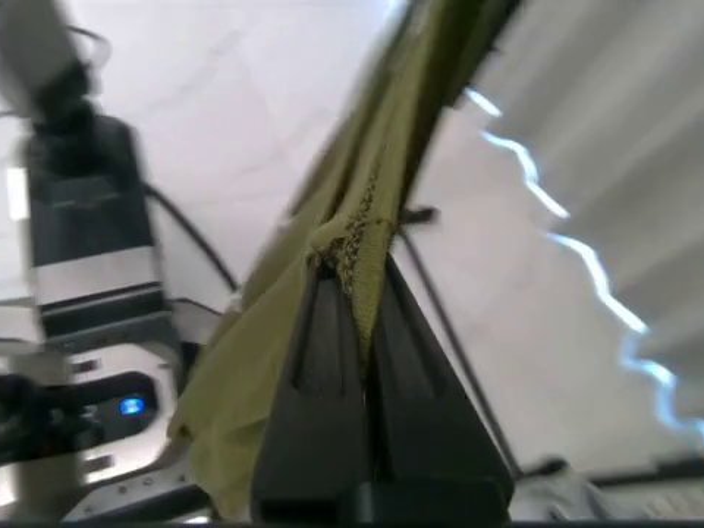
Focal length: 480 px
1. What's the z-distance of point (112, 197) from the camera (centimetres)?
57.7
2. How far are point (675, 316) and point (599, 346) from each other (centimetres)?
19.8
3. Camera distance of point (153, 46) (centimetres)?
140.6
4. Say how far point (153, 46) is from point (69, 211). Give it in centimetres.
107.8
